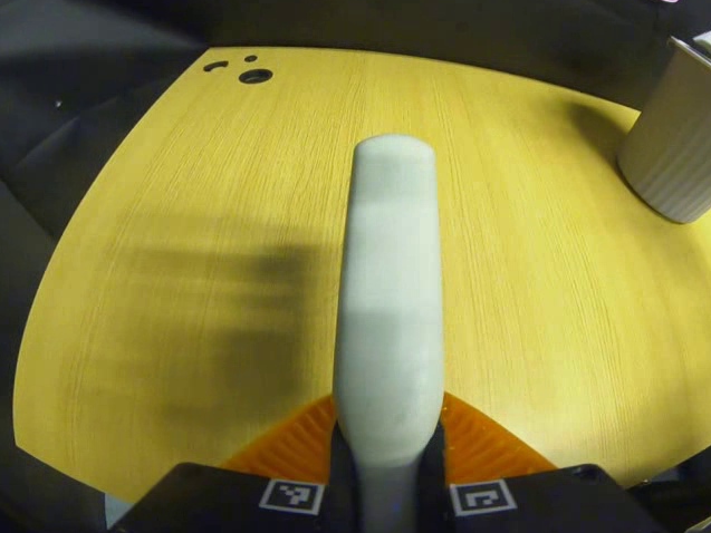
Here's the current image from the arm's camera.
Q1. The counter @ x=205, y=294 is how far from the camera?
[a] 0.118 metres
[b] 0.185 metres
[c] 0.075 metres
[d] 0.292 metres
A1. [d]

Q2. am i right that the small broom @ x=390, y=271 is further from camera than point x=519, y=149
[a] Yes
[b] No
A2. [b]

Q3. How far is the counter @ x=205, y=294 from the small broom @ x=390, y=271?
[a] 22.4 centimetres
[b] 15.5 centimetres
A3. [a]

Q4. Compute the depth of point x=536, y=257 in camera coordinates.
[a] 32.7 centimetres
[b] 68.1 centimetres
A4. [a]

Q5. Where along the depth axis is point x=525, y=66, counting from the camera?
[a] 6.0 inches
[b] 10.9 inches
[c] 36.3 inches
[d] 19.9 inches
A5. [d]

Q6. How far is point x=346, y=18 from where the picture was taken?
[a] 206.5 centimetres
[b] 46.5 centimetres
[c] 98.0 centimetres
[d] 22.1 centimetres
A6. [b]

